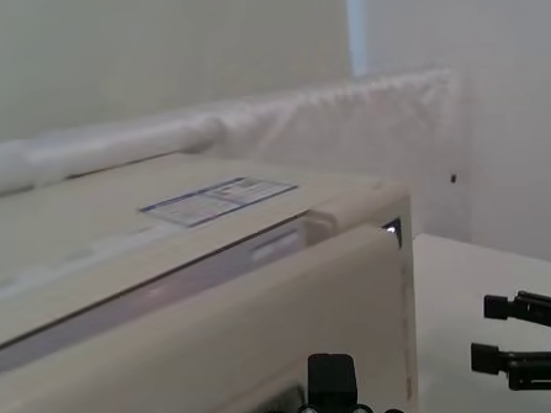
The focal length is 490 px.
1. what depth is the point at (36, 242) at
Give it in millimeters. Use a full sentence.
The camera is separated from the point at (36, 242) by 290 millimeters.
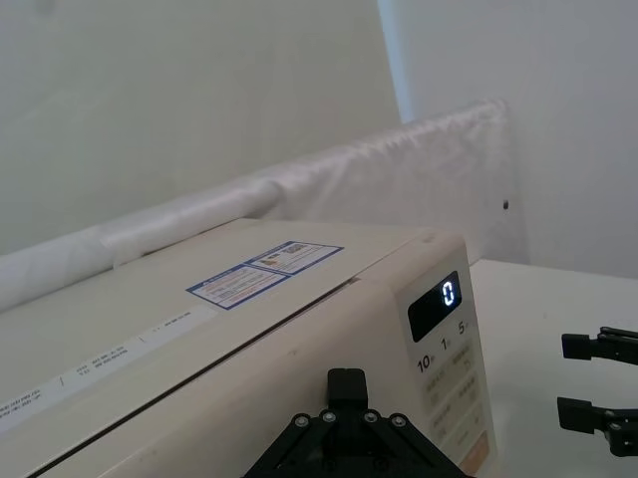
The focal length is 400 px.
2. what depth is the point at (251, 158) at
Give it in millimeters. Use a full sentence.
The camera is separated from the point at (251, 158) by 605 millimeters.
